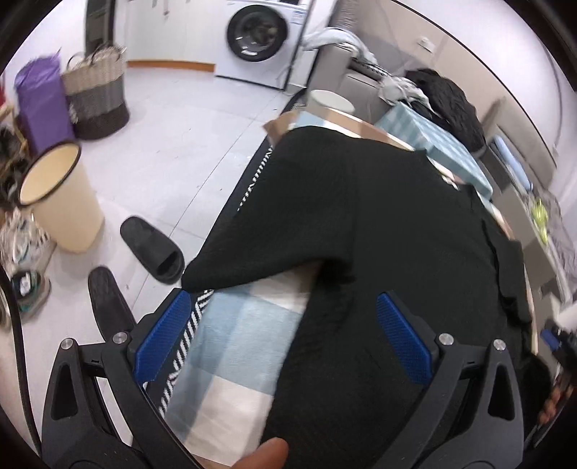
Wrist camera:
Of the black garment @ 379,235 and the checked cloth @ 234,343, which one is farther from the camera? Use a full sentence.

Of the checked cloth @ 234,343 and the black garment @ 379,235, the more distant from the viewpoint is the black garment.

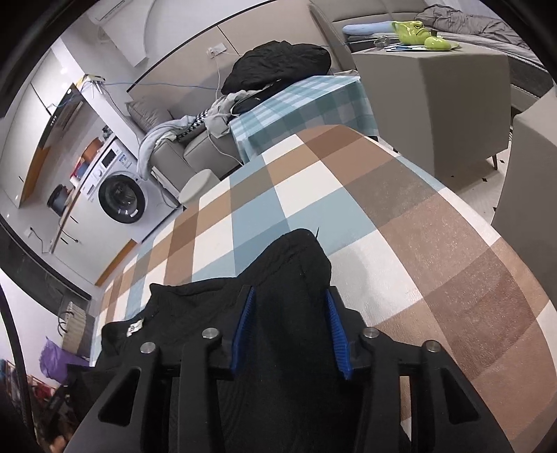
Of the grey cabinet @ 435,97 and pixel 462,191, which one is farther from the camera? Use a full sentence.

Of pixel 462,191 and the grey cabinet @ 435,97, the more distant from the viewpoint is pixel 462,191.

